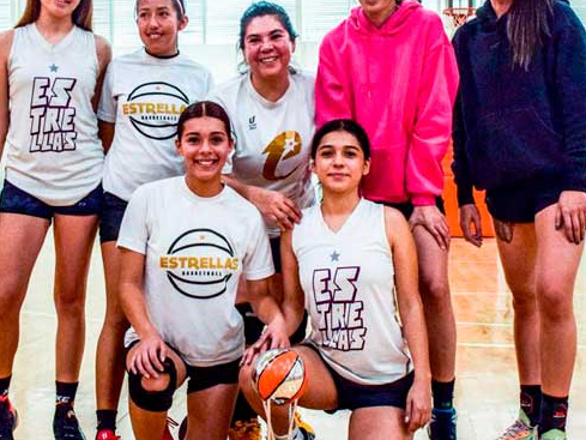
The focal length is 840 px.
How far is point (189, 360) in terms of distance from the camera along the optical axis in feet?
7.82

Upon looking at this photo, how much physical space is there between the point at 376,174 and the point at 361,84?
0.27 meters

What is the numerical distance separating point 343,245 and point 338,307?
174mm

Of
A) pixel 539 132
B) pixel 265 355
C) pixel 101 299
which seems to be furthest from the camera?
pixel 101 299

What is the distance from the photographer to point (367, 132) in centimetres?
253

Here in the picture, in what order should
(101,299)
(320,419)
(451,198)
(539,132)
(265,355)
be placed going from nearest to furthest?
(265,355) < (539,132) < (320,419) < (101,299) < (451,198)

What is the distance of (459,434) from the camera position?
3.00 meters

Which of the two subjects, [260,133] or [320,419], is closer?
[260,133]

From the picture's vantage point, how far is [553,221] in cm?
245

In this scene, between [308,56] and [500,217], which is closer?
[500,217]

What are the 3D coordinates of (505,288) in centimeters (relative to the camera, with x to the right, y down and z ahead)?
(169, 54, 679)

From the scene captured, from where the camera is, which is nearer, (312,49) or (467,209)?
(467,209)

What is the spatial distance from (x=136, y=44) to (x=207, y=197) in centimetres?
1140

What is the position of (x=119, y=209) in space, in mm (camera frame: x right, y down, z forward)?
(-550, -34, 2658)

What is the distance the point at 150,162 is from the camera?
2.64m

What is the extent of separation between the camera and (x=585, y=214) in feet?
7.91

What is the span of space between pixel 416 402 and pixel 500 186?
0.75 meters

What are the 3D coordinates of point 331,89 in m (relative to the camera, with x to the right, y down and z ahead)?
(0.11, -0.39, 2.54)

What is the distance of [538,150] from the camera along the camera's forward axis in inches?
97.5

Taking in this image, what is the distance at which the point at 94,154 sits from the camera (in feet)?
8.81

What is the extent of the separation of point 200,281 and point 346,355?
0.46 meters

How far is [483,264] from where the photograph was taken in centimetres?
874

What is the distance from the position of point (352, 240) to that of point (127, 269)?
637 mm
